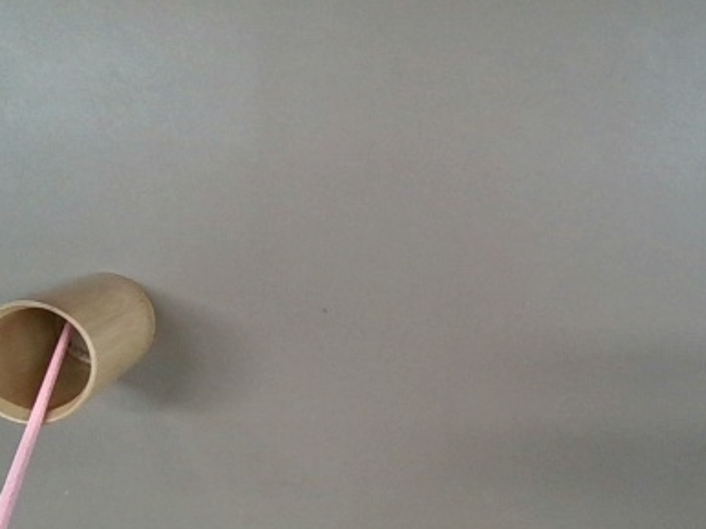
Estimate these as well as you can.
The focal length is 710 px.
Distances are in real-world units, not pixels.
The straight-line distance between point (385, 32) and point (41, 381) is 0.35 m.
Between point (41, 381) and point (134, 491), the more distant from the lens is point (134, 491).
The estimated depth of point (322, 48) from the camera is 0.53 m.
Point (310, 64) appears at a camera distance of 0.53 m.
Point (304, 368) has a depth from the camera of 0.56 m.
In camera coordinates, point (385, 32) has a depth of 0.52 m.
The camera's distance to point (96, 99) comes out to 0.53 m.
